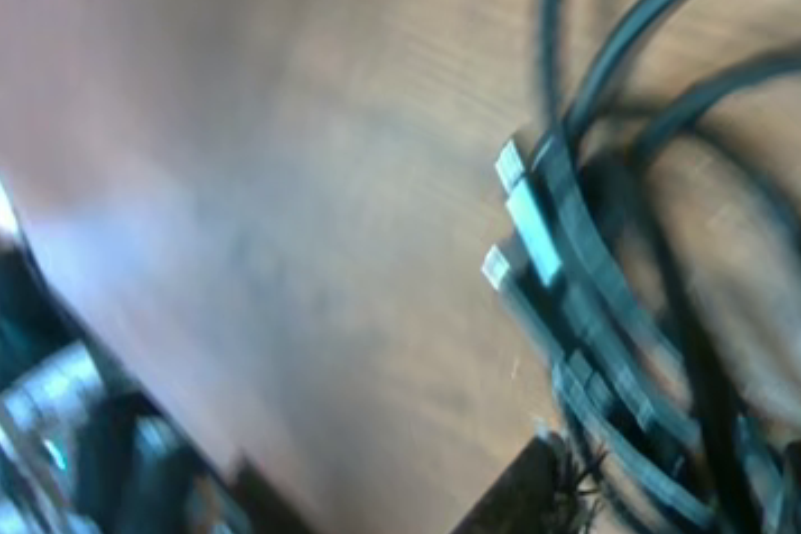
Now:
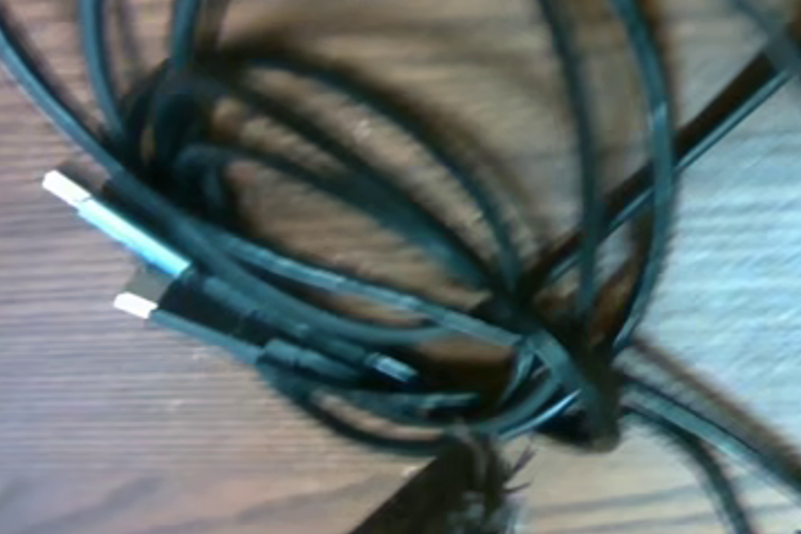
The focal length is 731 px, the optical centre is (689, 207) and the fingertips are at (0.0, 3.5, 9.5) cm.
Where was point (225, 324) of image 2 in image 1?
[552, 321]
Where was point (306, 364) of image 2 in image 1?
[594, 387]
